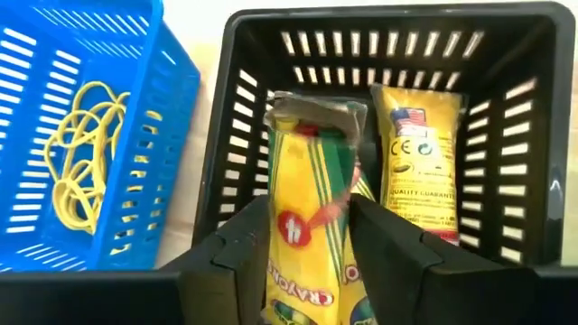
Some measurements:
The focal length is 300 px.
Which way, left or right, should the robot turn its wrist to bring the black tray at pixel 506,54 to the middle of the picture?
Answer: Right.
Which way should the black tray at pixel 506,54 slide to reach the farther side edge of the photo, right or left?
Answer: Left.
